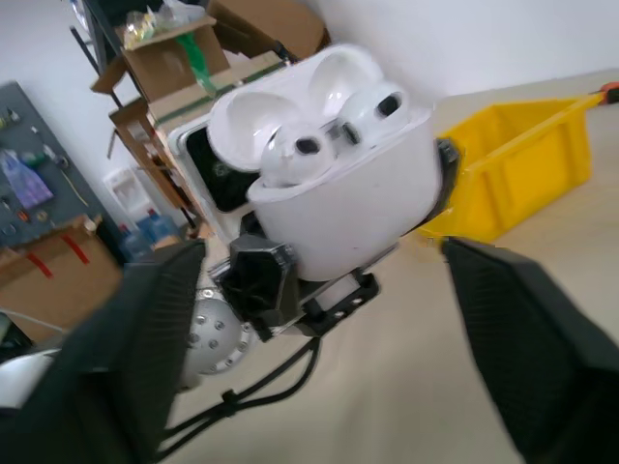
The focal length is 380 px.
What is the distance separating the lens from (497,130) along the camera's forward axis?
0.459m

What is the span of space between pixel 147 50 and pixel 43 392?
1087mm

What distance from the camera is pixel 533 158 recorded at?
1.117 feet

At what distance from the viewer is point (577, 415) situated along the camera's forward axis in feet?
0.191

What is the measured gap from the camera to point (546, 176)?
1.160 ft

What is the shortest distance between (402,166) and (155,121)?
1023mm

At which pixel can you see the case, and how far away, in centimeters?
[339,203], 10.2 centimeters

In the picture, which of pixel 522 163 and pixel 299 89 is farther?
pixel 522 163

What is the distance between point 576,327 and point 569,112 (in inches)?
14.11

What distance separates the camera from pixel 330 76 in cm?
11.4

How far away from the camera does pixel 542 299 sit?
66 millimetres

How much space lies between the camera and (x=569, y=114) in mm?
337

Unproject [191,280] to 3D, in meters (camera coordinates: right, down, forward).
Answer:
(-0.027, 0.012, 0.091)

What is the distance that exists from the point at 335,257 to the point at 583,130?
0.360 meters

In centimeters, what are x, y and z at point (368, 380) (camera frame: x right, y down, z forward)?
(4.7, 10.6, 26.9)

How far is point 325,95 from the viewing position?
0.116m

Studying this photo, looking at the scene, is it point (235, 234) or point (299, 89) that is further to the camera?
point (235, 234)

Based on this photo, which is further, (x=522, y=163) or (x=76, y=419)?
(x=522, y=163)
